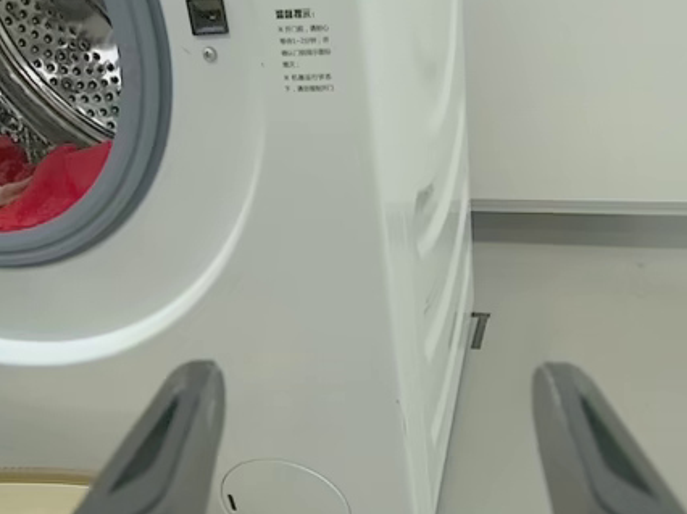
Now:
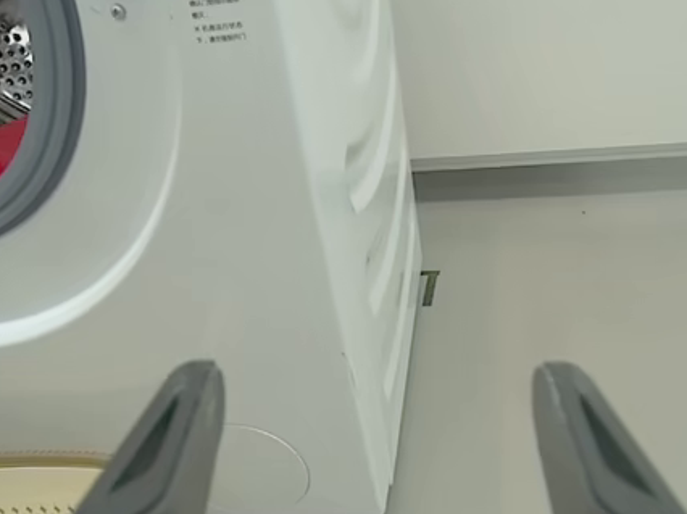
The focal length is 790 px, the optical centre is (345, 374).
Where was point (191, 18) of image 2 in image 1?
[281, 67]
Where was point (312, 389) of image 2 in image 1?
[363, 432]
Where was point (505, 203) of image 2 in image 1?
[561, 250]
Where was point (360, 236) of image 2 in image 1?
[422, 280]
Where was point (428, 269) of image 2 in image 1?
[479, 311]
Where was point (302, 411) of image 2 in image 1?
[351, 453]
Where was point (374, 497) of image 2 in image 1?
out of view
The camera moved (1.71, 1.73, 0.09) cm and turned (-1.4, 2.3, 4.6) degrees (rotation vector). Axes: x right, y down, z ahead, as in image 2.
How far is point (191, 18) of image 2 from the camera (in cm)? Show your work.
In image 1: (281, 67)
Lens distortion: small
With the camera's turn undone = (281, 67) rotated by (1.4, -2.3, -4.6) degrees = (223, 51)
Shift in y = 51 - 18 = 33 px
Pixels from centre = 51 - 374 = -323 px
Depth = (focal length · move down - pixels from centre · move ahead) / shift = (790 · 1.73 - (-323) · 0.09) / 33 = (1366.7 - (-29.07)) / 33 = 1395.77 / 33 = 42.3 cm
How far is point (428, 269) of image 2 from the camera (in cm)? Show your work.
In image 1: (479, 311)
Lens distortion: small
With the camera's turn undone = (479, 311) rotated by (1.4, -2.3, -4.6) degrees = (441, 283)
Shift in y = 283 - 269 = 14 px
Pixels from centre = 283 - 374 = -91 px
Depth = (focal length · move down - pixels from centre · move ahead) / shift = (790 · 1.73 - (-91) · 0.09) / 14 = (1366.7 - (-8.19)) / 14 = 1374.89 / 14 = 98.2 cm
